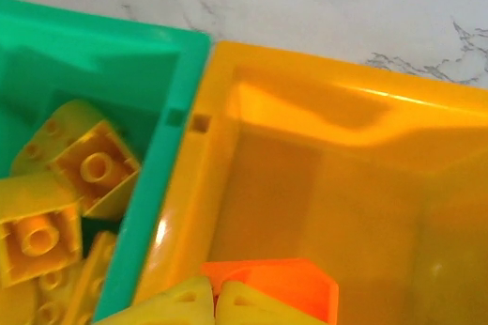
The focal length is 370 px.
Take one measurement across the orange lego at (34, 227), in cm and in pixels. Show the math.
Physical size ≈ 4.6 cm
Edge pixels: (22, 176), (46, 273)
Size in pixels = √((46 − 22)² + (273 − 176)²) = 100 px
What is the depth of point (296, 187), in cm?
19.4
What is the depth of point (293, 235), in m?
0.189
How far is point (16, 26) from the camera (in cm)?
15.6
